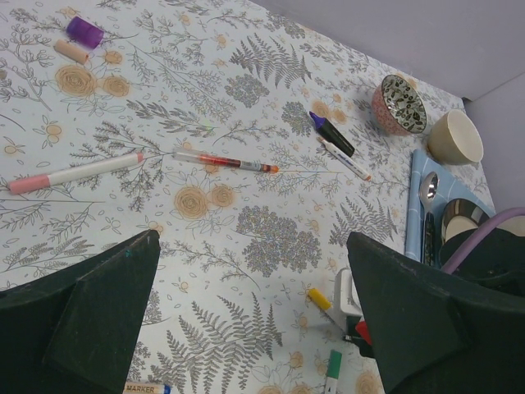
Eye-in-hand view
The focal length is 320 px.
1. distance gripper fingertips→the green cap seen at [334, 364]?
about 31.7 cm
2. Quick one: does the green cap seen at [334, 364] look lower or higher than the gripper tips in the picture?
lower
